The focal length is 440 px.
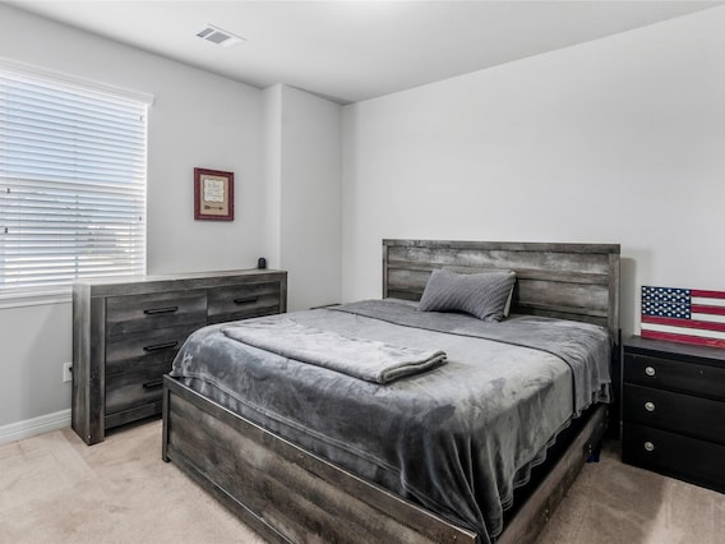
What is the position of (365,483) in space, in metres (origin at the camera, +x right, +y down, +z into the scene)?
(0.01, 0.68, 1.40)

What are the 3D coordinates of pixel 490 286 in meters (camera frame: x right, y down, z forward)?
(0.87, 0.10, 2.93)

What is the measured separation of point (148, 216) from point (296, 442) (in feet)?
8.01

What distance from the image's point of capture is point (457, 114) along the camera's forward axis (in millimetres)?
3608

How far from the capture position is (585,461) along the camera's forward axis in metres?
2.30

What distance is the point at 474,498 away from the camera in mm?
1223

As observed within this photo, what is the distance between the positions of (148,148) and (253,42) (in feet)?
3.67

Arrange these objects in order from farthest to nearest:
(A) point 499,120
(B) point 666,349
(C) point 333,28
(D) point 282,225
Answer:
1. (D) point 282,225
2. (A) point 499,120
3. (C) point 333,28
4. (B) point 666,349

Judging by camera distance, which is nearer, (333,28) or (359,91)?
(333,28)

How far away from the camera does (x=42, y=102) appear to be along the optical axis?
112 inches

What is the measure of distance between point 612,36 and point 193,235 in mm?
3380

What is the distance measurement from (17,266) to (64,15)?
62.1 inches

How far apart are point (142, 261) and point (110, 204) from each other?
0.46 metres

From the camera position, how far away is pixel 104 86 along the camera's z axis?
3086 millimetres

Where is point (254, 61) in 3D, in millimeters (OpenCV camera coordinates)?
(-831, -1625, 3413)

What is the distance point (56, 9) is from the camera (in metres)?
2.70

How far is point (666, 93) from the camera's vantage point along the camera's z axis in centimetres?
261

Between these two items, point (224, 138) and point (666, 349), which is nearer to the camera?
point (666, 349)

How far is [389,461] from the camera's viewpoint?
4.50 ft

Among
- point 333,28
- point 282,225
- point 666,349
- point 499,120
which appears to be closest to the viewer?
point 666,349

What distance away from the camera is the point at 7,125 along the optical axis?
2.71 m

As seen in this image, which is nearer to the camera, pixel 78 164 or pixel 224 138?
pixel 78 164

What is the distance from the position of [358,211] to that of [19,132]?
8.64ft
